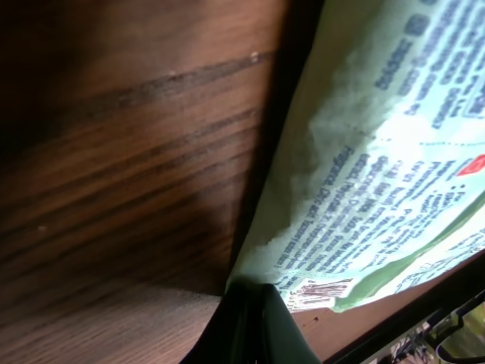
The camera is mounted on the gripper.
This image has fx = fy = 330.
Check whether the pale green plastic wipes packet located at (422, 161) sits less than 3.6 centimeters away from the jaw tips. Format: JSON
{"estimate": false}
